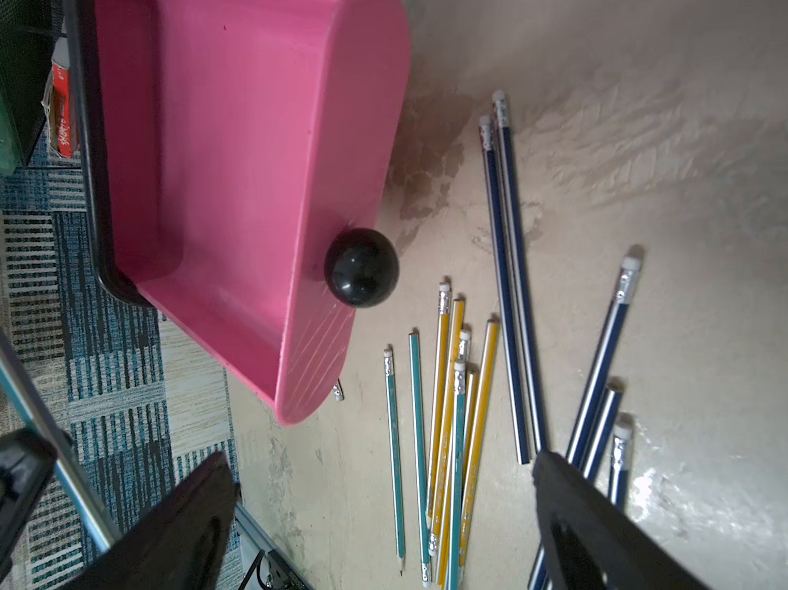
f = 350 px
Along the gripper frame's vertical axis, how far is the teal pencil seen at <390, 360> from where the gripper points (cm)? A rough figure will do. Down 10 centimeters
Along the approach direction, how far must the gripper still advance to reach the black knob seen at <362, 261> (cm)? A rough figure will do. 6 centimeters
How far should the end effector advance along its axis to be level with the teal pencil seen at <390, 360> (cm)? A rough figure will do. 17 centimeters
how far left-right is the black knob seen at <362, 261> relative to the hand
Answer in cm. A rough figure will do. Left 1 centimeter
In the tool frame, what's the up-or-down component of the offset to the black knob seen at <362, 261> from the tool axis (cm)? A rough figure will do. Up 3 centimeters
